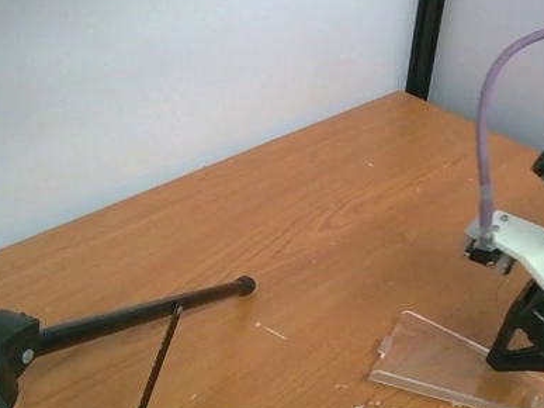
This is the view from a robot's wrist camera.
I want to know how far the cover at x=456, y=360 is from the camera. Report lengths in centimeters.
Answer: Roughly 45.6 cm.
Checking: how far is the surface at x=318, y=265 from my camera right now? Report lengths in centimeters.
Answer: It's about 56.3 cm away.
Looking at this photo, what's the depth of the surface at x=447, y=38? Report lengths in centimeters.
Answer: Depth: 86.8 cm.
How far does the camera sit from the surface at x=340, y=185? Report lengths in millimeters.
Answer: Roughly 683 mm.
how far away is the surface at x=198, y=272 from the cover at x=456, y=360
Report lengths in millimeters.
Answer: Estimated: 263 mm.
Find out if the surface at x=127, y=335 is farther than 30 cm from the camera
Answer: Yes.
